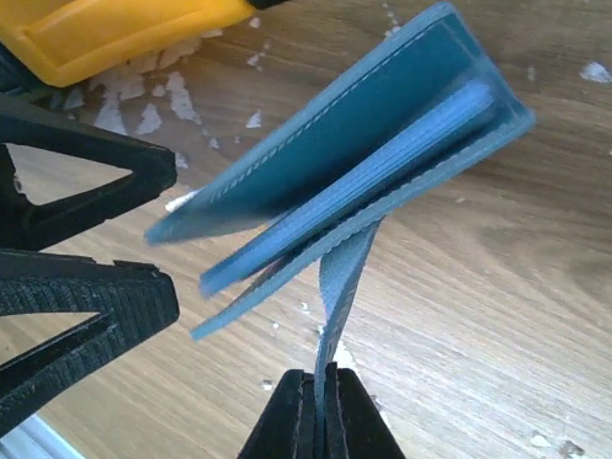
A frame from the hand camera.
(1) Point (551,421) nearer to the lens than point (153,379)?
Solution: Yep.
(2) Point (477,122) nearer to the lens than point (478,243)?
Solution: Yep.
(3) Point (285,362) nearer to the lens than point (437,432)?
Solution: Nope.
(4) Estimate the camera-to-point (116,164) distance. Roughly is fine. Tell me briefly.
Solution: Point (116,164) sits 17 centimeters from the camera.
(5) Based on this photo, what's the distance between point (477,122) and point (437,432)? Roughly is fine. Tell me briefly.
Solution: In the real scene, point (477,122) and point (437,432) are separated by 13 centimeters, point to point.
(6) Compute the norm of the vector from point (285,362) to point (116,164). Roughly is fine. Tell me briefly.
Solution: A string stretched from point (285,362) to point (116,164) would measure 11 centimeters.
